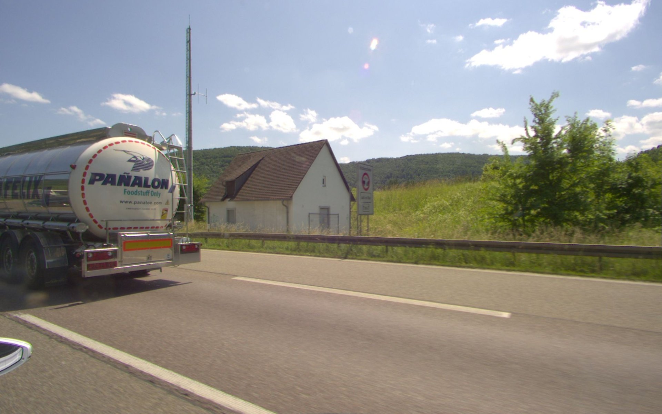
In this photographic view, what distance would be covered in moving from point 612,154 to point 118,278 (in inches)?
726

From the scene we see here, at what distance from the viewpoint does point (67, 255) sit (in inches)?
271

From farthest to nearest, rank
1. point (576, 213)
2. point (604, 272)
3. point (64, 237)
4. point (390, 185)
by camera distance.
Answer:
1. point (390, 185)
2. point (576, 213)
3. point (604, 272)
4. point (64, 237)

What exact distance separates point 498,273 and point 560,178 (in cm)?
727

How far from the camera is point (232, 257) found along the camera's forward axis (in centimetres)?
1264

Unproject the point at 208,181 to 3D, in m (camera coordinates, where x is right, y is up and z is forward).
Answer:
(-13.91, 3.47, 38.23)

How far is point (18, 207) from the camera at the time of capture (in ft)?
25.6

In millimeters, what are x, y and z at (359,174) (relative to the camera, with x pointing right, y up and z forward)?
(1104, 1467, 13296)

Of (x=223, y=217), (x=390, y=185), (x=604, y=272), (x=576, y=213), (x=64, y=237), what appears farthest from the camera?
(x=390, y=185)

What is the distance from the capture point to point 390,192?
32311 mm

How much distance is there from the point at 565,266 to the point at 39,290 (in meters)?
12.4

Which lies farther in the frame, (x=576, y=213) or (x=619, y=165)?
(x=576, y=213)

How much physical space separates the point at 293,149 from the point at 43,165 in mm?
19778

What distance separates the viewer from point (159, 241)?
691 centimetres

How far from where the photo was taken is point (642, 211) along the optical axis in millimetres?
13232

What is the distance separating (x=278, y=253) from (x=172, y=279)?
5.89 metres

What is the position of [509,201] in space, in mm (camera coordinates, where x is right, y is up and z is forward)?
(8167, 494, 15530)

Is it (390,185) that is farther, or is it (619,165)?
(390,185)

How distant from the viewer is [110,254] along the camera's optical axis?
19.8 feet

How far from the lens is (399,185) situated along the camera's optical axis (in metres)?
30.8

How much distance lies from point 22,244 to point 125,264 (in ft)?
10.3

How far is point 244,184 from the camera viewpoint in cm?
2640

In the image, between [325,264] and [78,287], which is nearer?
[78,287]
